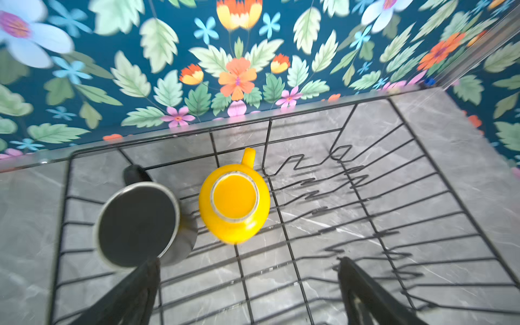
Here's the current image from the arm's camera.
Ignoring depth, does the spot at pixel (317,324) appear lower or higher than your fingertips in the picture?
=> Lower.
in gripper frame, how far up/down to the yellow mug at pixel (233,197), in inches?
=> Down by 1.1 inches.
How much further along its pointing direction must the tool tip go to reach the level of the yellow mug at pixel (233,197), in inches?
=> About 3.8 inches.
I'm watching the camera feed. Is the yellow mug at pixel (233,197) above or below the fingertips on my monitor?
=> Above.
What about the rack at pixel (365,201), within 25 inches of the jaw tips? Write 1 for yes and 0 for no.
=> 1
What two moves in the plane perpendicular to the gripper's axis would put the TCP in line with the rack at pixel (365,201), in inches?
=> Right by 8.6 inches, down by 4.7 inches.
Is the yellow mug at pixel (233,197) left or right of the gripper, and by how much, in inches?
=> Left by 0.6 inches.
